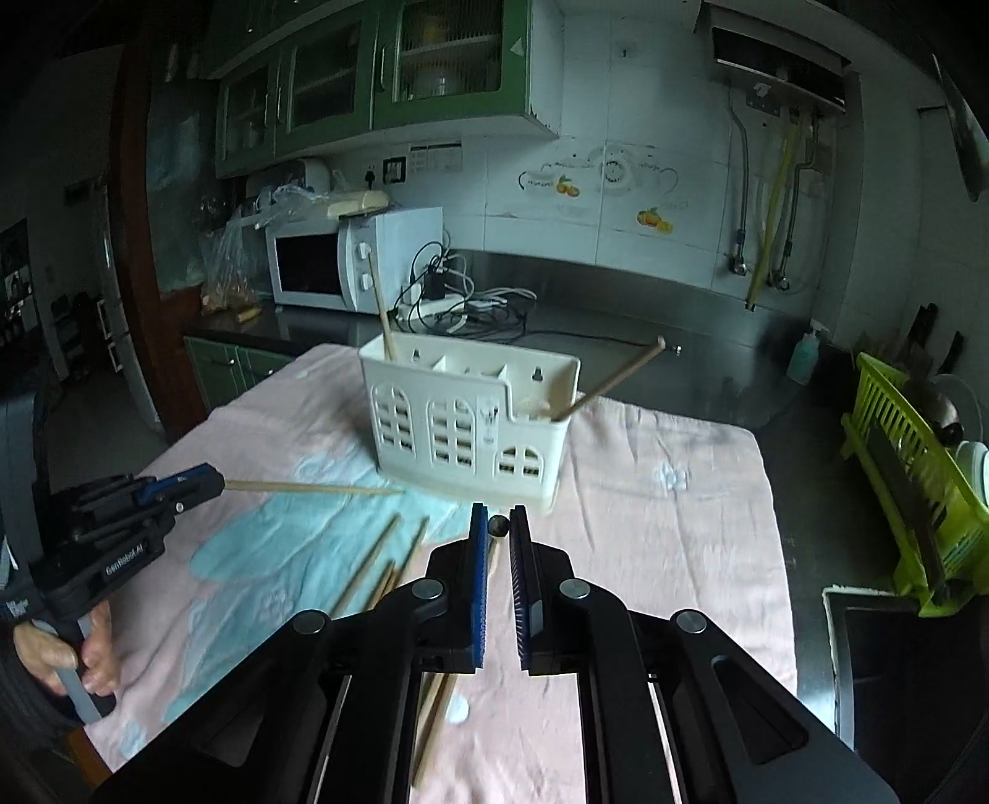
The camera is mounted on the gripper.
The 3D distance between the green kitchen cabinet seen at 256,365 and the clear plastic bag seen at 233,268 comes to 0.429 m.
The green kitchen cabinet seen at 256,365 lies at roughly 0.860 m from the camera.
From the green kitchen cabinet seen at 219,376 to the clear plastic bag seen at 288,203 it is 0.571 m.
